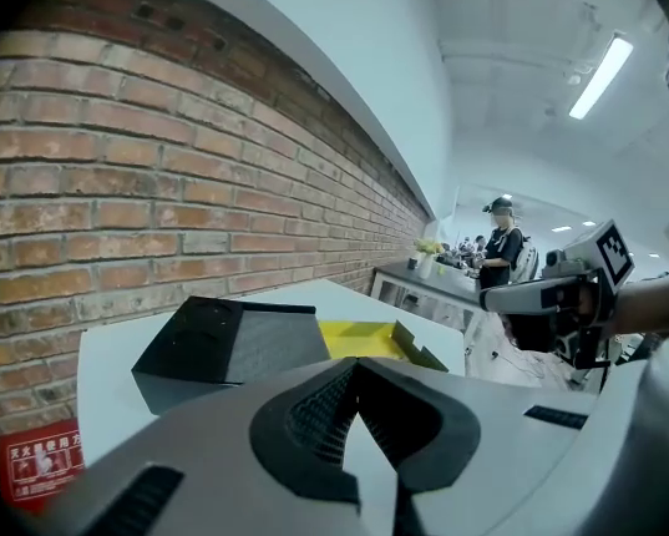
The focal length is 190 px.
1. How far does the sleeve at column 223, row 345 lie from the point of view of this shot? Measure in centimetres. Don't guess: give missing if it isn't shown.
22.8 cm
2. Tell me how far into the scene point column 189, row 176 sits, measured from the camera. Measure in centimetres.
33.2 cm
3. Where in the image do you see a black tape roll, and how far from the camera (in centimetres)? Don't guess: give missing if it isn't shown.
missing
